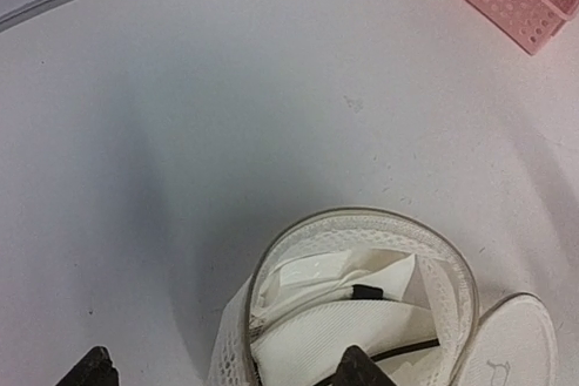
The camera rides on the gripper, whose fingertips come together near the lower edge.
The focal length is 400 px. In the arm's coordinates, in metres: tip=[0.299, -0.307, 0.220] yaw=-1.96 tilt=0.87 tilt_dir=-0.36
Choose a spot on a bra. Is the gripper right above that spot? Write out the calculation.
Bra: pixel (335, 340)
Going straight down, the gripper lands at: (232, 358)
Offset right in the picture: about 0.059 m
Offset up in the picture: about 0.004 m
Picture right, in the arm's axes = (cos(yaw), sin(yaw)) = (cos(-1.96), sin(-1.96)) = (-0.379, -0.925)
Picture up, in the arm's axes = (-sin(yaw), cos(yaw)) = (0.925, -0.379)
Move = offset right * picture right + offset up * picture up = 0.059 * (-0.379, -0.925) + 0.004 * (0.925, -0.379) = (-0.019, -0.056) m
New position = tip + move = (0.299, -0.307) + (-0.019, -0.056) = (0.280, -0.363) m
Length of the move = sqrt((-0.019)^2 + (-0.056)^2) = 0.059 m
Lined up (within 0.02 m)? 0.059 >= 0.02, so no
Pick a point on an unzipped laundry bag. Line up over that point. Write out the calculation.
Unzipped laundry bag: pixel (449, 288)
Going straight down, the gripper lands at: (232, 358)
Offset right in the picture: about 0.124 m
Offset up in the picture: about 0.027 m
Picture right, in the arm's axes = (cos(yaw), sin(yaw)) = (cos(-1.96), sin(-1.96)) = (-0.379, -0.925)
Picture up, in the arm's axes = (-sin(yaw), cos(yaw)) = (0.925, -0.379)
Move = offset right * picture right + offset up * picture up = 0.124 * (-0.379, -0.925) + 0.027 * (0.925, -0.379) = (-0.022, -0.125) m
New position = tip + move = (0.299, -0.307) + (-0.022, -0.125) = (0.277, -0.432) m
Length of the move = sqrt((-0.022)^2 + (-0.125)^2) = 0.127 m
Lined up already (within 0.02 m)? 0.127 >= 0.02, so no
